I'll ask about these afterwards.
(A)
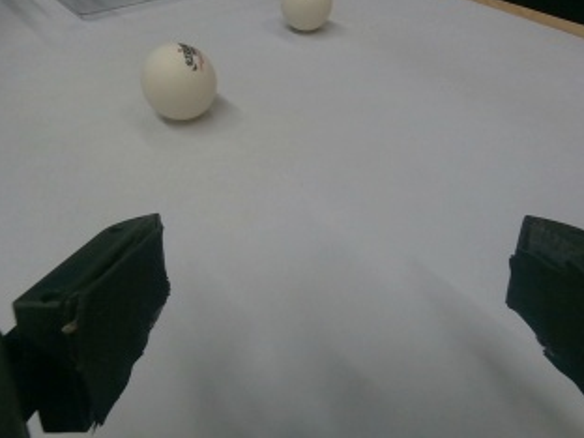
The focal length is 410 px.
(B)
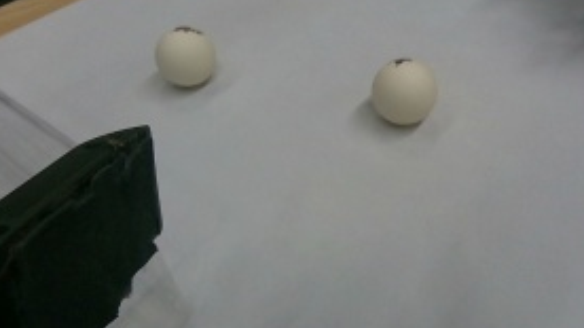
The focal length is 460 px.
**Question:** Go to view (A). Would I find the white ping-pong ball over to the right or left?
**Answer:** Left.

